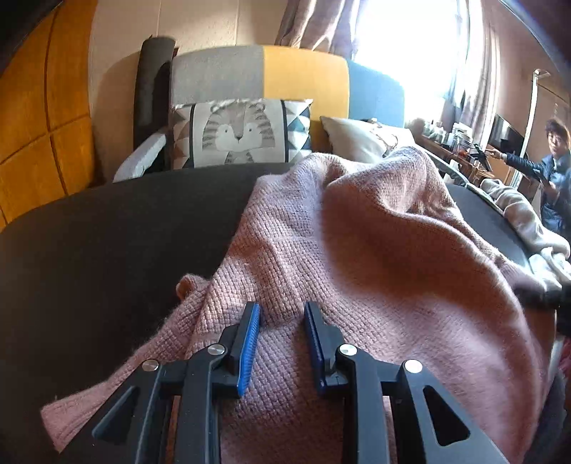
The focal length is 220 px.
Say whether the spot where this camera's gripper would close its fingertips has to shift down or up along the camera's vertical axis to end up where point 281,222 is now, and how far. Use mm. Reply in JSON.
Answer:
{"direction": "up", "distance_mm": 56}

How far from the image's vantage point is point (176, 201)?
291 millimetres

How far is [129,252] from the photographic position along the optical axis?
21.3cm

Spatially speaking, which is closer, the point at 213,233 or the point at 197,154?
the point at 213,233

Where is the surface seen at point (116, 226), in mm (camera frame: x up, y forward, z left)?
(31, 244, 232)

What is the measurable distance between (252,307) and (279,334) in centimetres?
2.0

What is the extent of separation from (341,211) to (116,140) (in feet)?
4.144

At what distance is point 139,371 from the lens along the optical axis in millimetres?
59

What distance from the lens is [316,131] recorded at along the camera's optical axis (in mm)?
797

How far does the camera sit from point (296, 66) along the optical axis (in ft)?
2.211

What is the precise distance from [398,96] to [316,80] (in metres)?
0.486

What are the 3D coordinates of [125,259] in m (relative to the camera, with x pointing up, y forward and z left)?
(-0.013, 0.205, 0.178)

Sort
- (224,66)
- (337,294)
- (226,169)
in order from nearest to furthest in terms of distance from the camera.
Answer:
(337,294) < (226,169) < (224,66)

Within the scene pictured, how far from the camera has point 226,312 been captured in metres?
0.117

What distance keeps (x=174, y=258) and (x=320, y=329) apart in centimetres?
18.3

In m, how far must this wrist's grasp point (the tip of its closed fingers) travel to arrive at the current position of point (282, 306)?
0.009

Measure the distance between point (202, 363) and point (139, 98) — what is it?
105.7 centimetres

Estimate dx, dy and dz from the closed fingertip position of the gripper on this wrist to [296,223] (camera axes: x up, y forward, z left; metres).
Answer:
(0.055, 0.053, -0.013)

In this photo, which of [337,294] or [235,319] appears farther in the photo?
[337,294]

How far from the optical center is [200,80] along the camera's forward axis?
0.628m

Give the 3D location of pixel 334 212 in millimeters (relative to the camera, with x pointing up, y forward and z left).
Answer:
(34, 202, -50)

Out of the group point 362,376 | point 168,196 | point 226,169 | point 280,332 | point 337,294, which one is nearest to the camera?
point 362,376

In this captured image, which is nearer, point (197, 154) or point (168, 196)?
point (168, 196)

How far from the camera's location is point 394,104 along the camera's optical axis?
84.4 centimetres

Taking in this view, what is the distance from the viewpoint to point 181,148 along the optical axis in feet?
2.120

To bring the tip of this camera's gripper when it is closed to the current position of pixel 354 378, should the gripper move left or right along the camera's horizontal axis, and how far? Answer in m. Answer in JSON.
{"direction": "right", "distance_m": 0.024}

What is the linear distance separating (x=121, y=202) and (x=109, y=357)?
0.849ft
